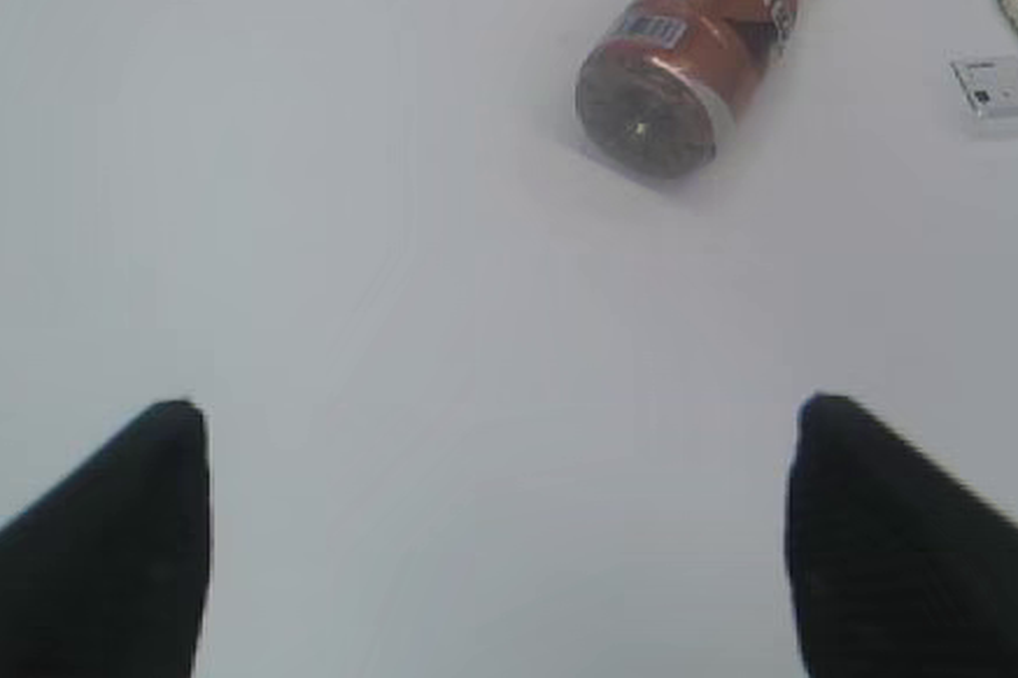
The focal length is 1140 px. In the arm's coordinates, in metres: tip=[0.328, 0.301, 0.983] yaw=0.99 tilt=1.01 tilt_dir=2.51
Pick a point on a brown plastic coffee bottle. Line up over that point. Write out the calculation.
Brown plastic coffee bottle: at (686, 59)
Going straight down, the gripper lands: below the picture
Error right in the picture ≈ 0.079 m
Error up in the picture ≈ 0.216 m
Picture right, in the arm's axes = (cos(yaw), sin(yaw)) = (cos(0.99), sin(0.99)) = (0.549, 0.836)
Picture up, in the arm's axes = (-sin(yaw), cos(yaw)) = (-0.836, 0.549)
Move = error right × picture right + error up × picture up = 0.079 × (0.549, 0.836) + 0.216 × (-0.836, 0.549) = (-0.137, 0.185) m
Target = tip + move = (0.328, 0.301) + (-0.137, 0.185) = (0.191, 0.486) m
Length of the move = √((-0.137)² + 0.185²) = 0.230 m
Lined up before the move (within 0.02 m)? 0.230 ≥ 0.02, so no
